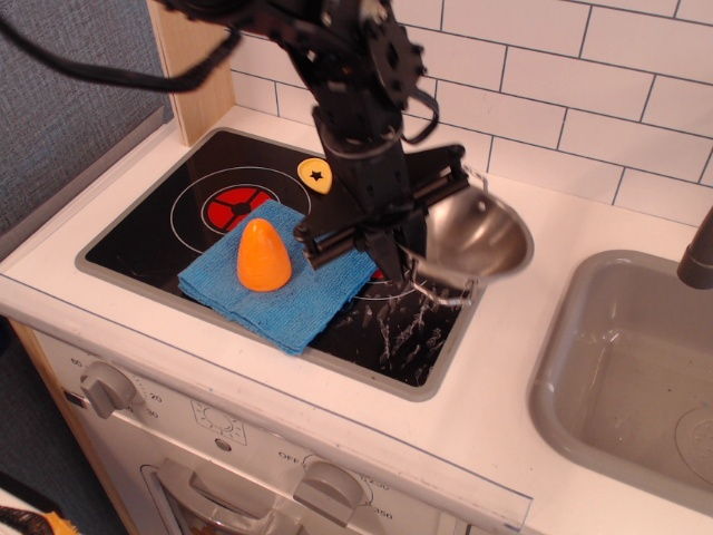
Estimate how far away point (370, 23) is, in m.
0.267
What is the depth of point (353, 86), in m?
0.295
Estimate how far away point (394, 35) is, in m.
0.290
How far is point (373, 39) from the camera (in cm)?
27.2
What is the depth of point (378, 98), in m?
0.306
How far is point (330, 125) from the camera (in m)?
0.322
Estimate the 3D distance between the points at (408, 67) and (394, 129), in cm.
2.9
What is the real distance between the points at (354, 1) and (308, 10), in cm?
2.4
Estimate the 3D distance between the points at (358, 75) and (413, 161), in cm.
8.4
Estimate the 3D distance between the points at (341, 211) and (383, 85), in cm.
8.4
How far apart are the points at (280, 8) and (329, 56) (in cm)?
8.1
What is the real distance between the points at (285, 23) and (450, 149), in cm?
15.0
